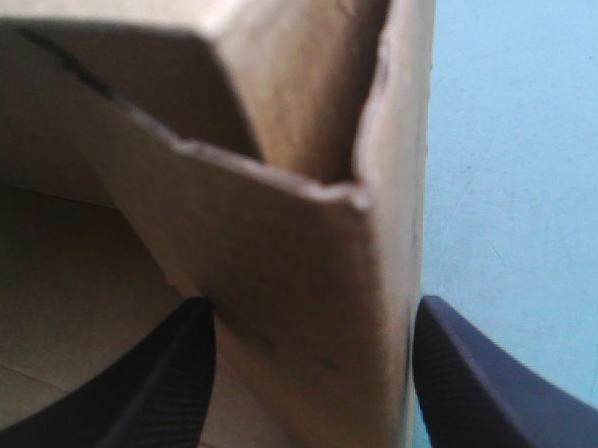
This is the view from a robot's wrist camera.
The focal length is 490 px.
how far between the spot at pixel x=571, y=353 and the spot at pixel x=465, y=168
Use centimetres. Answer in JSON. -> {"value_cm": 10.8}
Distance of the spot at pixel x=566, y=64 relative to the spot at pixel x=518, y=313 in centimetres? Answer in JSON. -> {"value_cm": 17.9}
Is it the spot at pixel x=465, y=168 or the spot at pixel x=146, y=440 that's closer to the camera? Answer in JSON. -> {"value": "spot at pixel x=146, y=440"}
Between the spot at pixel x=566, y=64 and the spot at pixel x=571, y=353, which is at greater depth? Answer in JSON. -> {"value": "spot at pixel x=566, y=64"}
